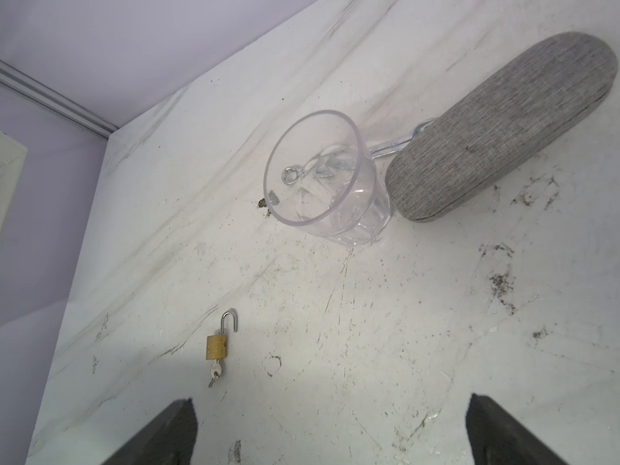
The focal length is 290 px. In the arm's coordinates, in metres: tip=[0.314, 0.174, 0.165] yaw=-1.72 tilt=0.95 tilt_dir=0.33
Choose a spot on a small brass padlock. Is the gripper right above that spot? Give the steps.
Small brass padlock: pixel (217, 342)
Going straight down, the gripper lands at: (431, 381)
Gap right in the image ≈ -0.223 m
Gap up in the image ≈ 0.031 m
Image right, in the arm's axes = (cos(yaw), sin(yaw)) = (cos(-1.72), sin(-1.72)) = (-0.149, -0.989)
Image up, in the arm's axes = (-sin(yaw), cos(yaw)) = (0.989, -0.149)
Move = gap right · image right + gap up · image up = -0.223 · (-0.149, -0.989) + 0.031 · (0.989, -0.149) = (0.064, 0.216) m
New position = tip + move = (0.314, 0.174) + (0.064, 0.216) = (0.378, 0.390) m
Length of the move = √(0.064² + 0.216²) = 0.225 m
Lined up (within 0.02 m)? 0.225 ≥ 0.02, so no
